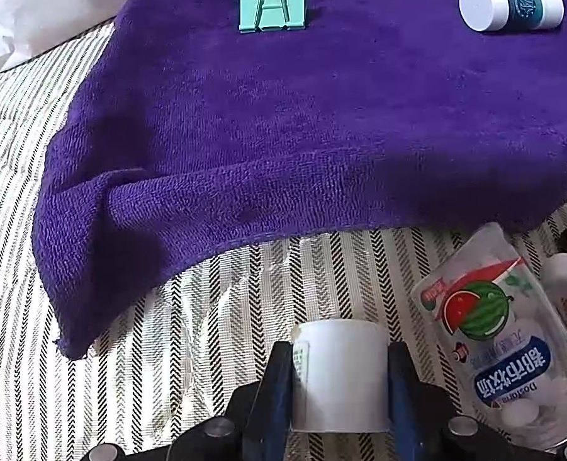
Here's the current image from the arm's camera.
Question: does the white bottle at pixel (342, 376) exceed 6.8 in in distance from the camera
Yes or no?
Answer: no

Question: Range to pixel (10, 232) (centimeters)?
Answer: ~17.5 cm

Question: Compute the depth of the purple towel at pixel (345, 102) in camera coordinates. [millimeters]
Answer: ~180 mm

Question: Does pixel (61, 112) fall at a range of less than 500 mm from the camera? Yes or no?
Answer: yes

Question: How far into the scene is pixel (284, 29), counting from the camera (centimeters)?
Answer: ~22.0 cm

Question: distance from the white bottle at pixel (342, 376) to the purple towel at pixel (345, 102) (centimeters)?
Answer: ~13.3 cm

